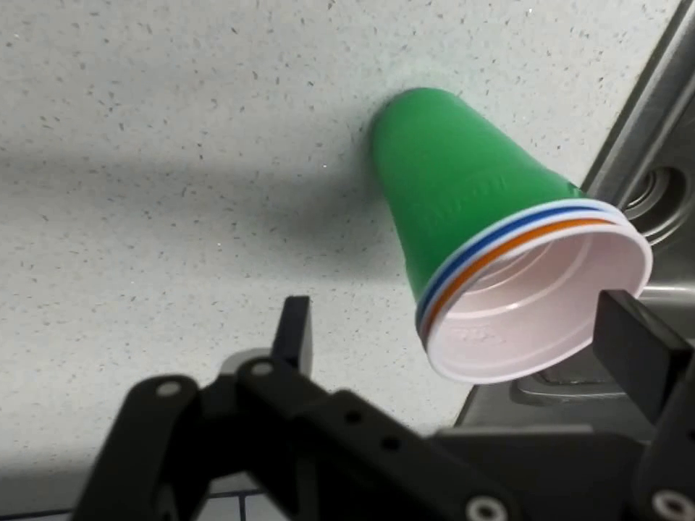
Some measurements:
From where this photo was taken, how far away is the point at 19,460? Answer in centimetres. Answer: In camera coordinates, the point at 19,460 has a depth of 41.9 centimetres.
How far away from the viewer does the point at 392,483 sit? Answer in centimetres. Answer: The point at 392,483 has a depth from the camera of 7.6 centimetres.
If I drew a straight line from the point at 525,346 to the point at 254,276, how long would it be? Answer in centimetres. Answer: In the real scene, the point at 525,346 and the point at 254,276 are separated by 17.9 centimetres, point to point.
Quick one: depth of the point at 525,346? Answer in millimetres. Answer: The point at 525,346 appears at a camera distance of 229 millimetres.
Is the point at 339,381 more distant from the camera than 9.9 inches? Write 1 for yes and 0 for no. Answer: 1
